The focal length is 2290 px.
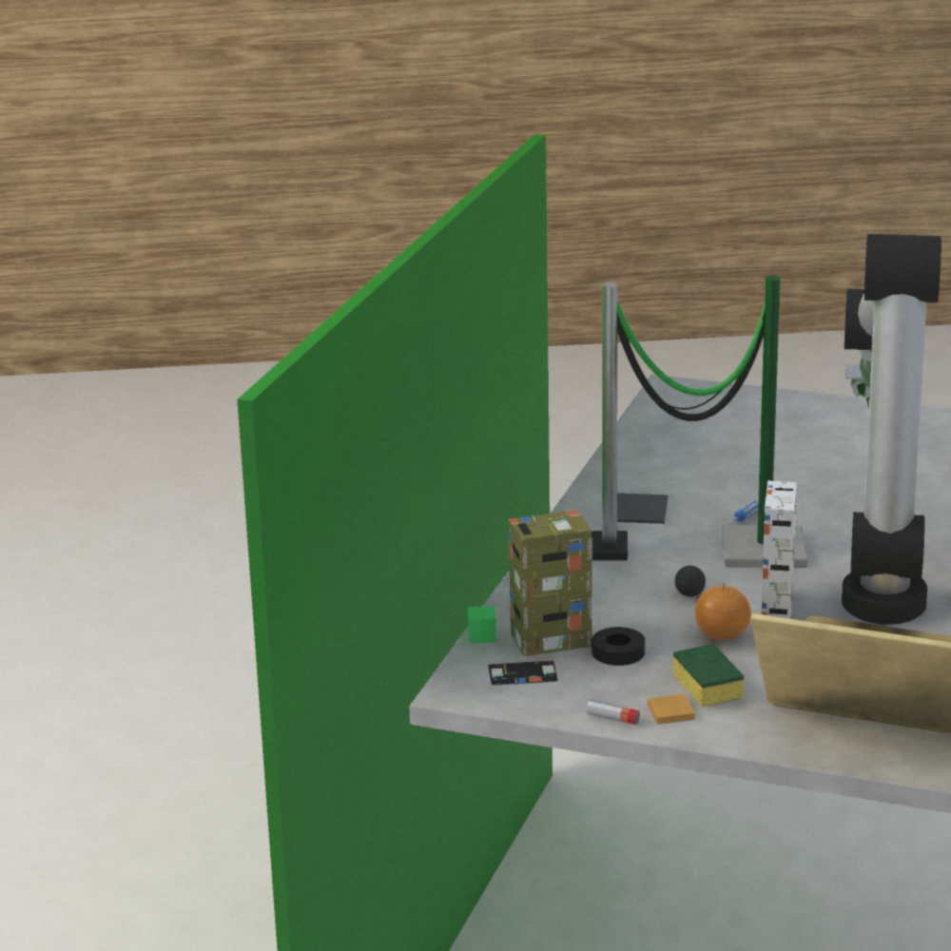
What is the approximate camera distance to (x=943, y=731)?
2.805 metres

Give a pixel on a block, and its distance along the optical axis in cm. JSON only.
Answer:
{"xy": [481, 625], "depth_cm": 302.7}

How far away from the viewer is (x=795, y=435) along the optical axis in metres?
3.627

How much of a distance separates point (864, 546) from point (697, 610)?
23.8 cm

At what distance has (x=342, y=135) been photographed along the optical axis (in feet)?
19.525

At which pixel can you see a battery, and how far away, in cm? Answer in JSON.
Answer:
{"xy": [612, 711], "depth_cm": 284.3}

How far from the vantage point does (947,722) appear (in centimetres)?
278.5

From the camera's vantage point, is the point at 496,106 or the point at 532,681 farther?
the point at 496,106

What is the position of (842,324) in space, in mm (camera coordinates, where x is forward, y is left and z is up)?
(6298, -1006, 414)

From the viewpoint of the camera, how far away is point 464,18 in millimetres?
5851

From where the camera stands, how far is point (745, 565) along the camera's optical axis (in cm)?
321.5

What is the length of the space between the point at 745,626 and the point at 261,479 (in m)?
0.671

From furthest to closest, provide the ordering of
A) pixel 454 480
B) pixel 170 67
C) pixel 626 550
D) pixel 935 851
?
pixel 170 67 > pixel 935 851 > pixel 454 480 > pixel 626 550

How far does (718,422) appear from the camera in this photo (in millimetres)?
3678

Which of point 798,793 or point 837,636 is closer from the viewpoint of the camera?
point 837,636

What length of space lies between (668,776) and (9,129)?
2.651 m

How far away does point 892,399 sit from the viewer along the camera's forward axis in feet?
9.768

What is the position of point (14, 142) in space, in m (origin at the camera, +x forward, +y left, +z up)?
(5.883, 1.181, 0.854)

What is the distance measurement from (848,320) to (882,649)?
2.185ft
